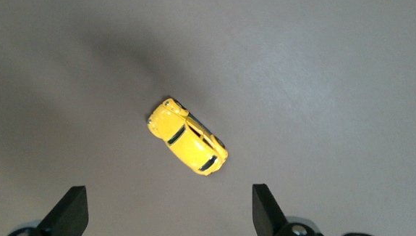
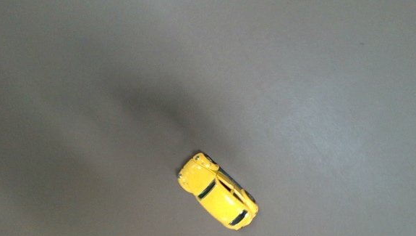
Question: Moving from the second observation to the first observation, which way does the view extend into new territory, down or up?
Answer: down

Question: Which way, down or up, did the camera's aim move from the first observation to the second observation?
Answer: up

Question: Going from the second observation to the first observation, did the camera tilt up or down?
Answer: down

